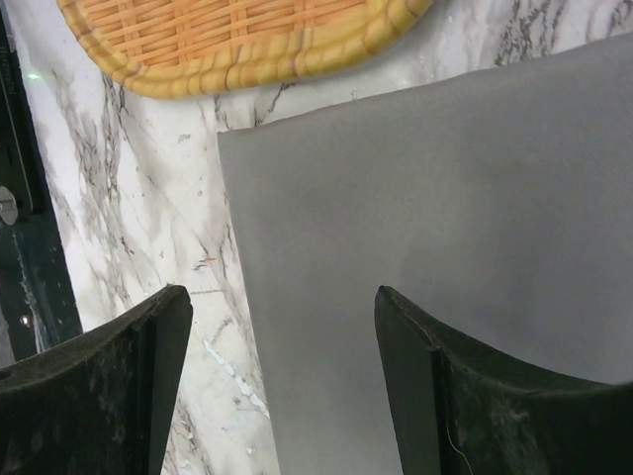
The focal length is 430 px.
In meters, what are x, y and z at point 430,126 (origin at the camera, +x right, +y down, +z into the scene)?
(0.038, -0.038, 0.147)

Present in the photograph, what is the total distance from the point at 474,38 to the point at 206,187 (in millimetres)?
138

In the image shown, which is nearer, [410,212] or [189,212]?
[410,212]

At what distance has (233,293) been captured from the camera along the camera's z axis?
8.81 inches

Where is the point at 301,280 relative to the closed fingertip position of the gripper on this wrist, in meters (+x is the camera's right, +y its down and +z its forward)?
(0.006, -0.002, 0.030)

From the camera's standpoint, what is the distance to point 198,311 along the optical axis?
0.790 feet

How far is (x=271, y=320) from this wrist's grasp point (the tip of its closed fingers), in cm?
4.2

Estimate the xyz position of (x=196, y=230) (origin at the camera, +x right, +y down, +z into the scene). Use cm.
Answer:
(-6.5, -0.4, 22.8)

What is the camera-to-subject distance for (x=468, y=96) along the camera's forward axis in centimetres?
14.3

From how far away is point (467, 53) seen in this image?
0.146m

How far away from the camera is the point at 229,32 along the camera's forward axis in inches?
6.81

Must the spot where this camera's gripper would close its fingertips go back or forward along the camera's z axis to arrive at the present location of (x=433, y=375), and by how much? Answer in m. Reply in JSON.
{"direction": "back", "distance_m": 0.064}

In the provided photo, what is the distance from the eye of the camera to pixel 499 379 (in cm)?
7.0

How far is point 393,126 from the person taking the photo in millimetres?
152

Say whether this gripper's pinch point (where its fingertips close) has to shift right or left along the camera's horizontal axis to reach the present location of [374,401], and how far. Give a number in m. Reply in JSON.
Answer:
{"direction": "right", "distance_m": 0.036}

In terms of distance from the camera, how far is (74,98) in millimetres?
258

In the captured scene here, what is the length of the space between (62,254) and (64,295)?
33mm

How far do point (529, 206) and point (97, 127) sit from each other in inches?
9.34

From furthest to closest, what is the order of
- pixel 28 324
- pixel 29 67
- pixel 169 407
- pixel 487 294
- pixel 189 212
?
pixel 28 324
pixel 29 67
pixel 189 212
pixel 487 294
pixel 169 407

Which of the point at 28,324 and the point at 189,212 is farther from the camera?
the point at 28,324

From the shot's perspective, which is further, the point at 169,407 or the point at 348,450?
the point at 348,450

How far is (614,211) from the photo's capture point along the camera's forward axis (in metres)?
0.128

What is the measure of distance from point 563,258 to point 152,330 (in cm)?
12.4

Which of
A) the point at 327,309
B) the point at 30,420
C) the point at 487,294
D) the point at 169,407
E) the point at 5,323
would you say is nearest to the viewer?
the point at 30,420

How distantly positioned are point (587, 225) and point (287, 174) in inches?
4.01

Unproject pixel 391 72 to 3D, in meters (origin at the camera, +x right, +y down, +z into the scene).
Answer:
(0.027, -0.061, 0.160)

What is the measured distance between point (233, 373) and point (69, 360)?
6.51 inches
